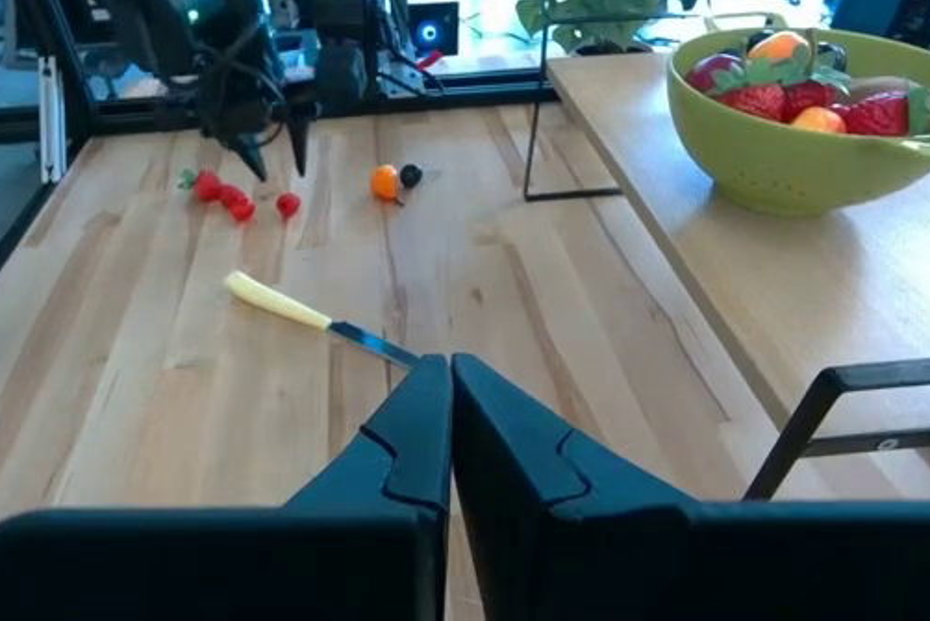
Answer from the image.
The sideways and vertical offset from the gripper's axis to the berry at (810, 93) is 190 mm right and 41 mm up.
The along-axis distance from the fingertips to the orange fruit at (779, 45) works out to 240 mm.
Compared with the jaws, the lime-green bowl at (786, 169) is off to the right.
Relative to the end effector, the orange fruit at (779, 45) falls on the right.
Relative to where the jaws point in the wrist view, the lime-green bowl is 6 mm up.
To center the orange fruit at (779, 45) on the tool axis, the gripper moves 186 mm right and 64 mm up.
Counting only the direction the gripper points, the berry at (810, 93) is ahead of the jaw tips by 213 mm.
